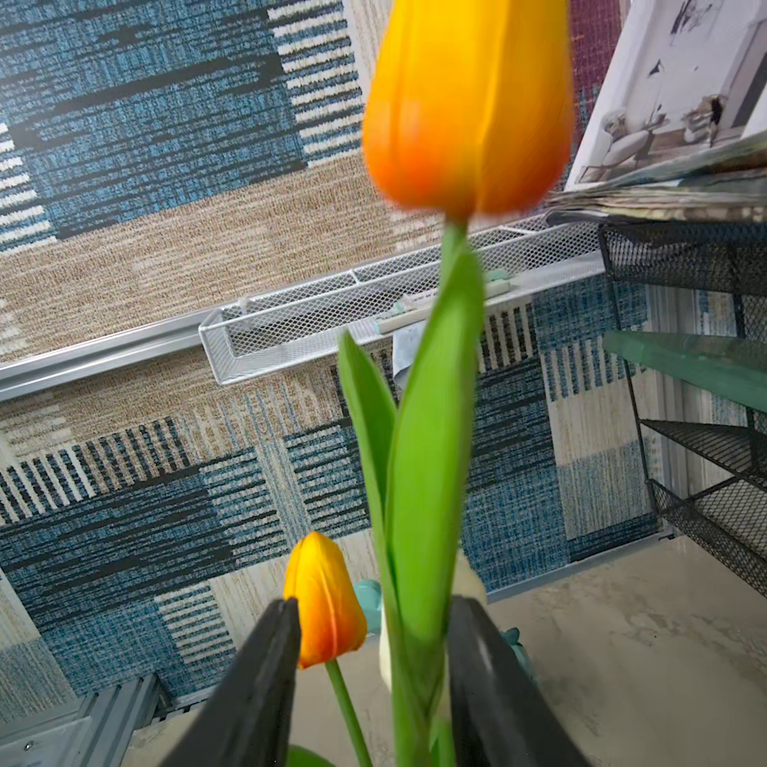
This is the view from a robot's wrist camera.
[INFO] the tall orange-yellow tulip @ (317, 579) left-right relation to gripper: Left
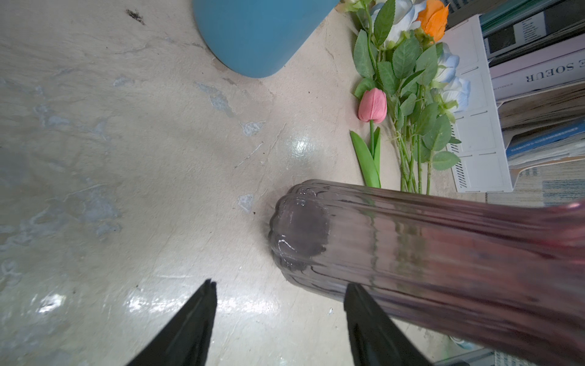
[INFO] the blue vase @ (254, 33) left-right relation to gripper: Left
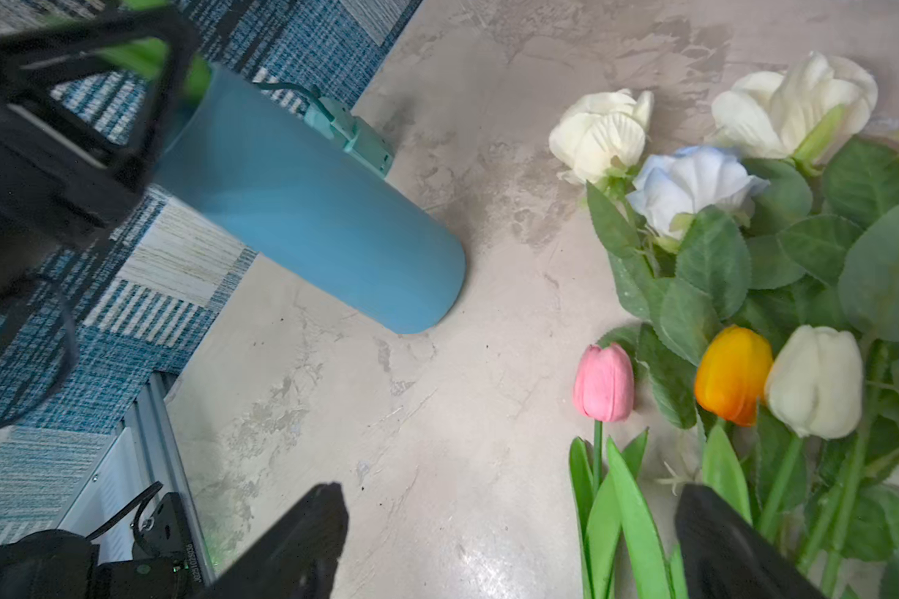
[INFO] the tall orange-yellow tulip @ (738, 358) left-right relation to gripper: Right
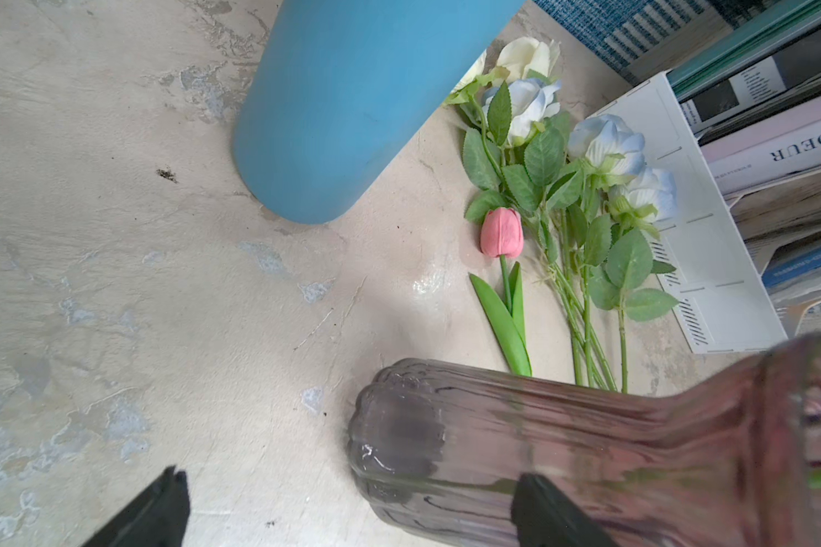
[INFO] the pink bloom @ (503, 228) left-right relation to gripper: Right
